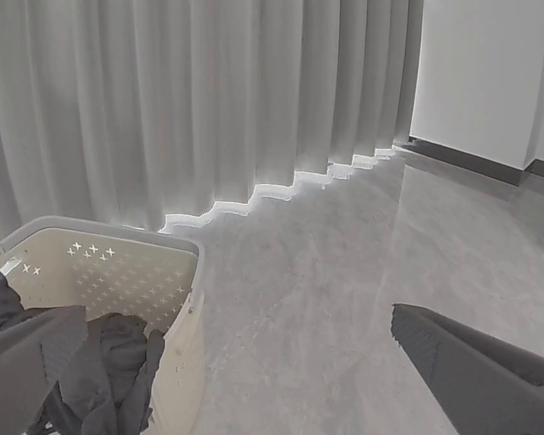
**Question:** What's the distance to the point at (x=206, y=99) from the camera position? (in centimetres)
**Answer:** ~106.7 centimetres

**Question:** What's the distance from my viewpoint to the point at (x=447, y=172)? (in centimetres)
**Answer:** ~175.7 centimetres

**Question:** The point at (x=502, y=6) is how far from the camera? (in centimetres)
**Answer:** ~128.5 centimetres

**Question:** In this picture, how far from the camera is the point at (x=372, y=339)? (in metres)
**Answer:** ~0.826 metres

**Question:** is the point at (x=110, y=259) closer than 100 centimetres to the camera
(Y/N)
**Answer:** Y

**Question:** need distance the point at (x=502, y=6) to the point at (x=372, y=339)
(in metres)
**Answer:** ~1.689 metres

